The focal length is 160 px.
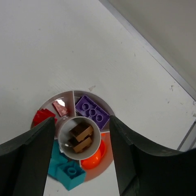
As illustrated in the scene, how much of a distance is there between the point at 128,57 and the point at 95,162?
0.259m

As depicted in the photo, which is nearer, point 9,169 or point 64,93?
point 9,169

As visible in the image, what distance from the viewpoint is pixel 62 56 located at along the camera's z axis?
35.5 centimetres

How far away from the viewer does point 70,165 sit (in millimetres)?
243

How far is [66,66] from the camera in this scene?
355mm

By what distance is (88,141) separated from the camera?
259 mm

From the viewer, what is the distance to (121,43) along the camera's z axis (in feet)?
1.326

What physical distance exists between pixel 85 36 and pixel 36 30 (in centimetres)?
10.9

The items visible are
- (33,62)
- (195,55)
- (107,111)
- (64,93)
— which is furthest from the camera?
(195,55)

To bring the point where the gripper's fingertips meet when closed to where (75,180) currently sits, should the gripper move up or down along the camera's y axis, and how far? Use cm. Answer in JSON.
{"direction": "down", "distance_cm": 9.7}

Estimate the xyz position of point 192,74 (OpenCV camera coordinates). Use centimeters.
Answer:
(25.0, -6.1, 44.3)

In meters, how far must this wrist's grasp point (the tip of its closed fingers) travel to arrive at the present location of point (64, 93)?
0.118

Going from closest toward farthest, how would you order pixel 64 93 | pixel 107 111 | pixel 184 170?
1. pixel 184 170
2. pixel 64 93
3. pixel 107 111

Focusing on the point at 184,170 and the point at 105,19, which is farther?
the point at 105,19

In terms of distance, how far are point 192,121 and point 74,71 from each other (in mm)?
342

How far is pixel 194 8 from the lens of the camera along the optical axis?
31.6 cm

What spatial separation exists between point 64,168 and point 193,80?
1.341 feet

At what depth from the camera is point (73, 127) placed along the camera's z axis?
10.24 inches

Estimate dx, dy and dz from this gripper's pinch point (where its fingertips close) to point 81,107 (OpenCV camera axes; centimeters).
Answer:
(-1.5, -0.3, 12.7)

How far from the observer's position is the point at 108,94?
379mm

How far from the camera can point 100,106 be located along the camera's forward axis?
0.938 ft

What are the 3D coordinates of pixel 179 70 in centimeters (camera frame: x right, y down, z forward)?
(22.2, -7.5, 45.3)

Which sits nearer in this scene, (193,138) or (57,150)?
(57,150)

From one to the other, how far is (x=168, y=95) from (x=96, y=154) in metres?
0.260

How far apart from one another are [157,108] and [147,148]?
14.32 inches

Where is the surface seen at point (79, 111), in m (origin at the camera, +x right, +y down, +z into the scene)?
(-0.032, 0.023, 0.273)

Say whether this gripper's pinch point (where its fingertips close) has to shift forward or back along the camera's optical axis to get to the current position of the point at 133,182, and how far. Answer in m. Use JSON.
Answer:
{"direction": "back", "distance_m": 0.074}
